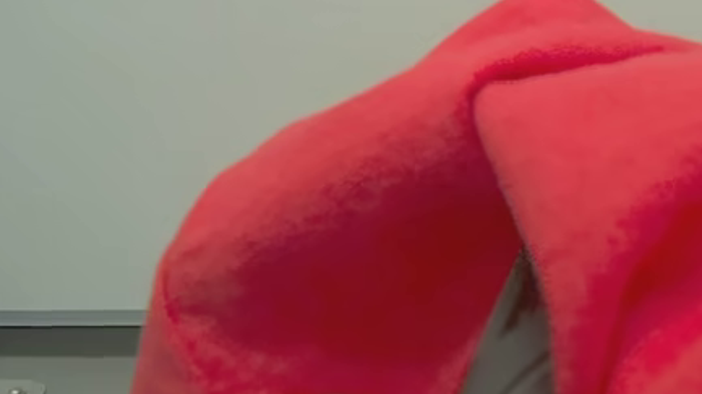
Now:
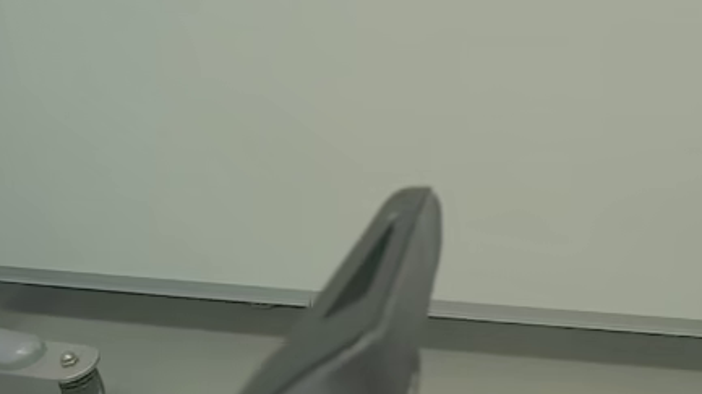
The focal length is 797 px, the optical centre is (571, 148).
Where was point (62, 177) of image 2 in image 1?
out of view
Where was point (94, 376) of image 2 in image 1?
out of view
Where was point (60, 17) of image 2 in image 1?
out of view
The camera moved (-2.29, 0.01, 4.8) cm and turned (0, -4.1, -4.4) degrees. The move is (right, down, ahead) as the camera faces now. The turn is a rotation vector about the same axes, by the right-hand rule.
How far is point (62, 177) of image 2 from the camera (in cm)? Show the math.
Match in image 1: out of view, so can't triangulate
Depth ≈ 78.8 cm
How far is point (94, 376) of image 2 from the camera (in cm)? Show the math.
Match in image 1: out of view, so can't triangulate
Depth ≈ 73.0 cm
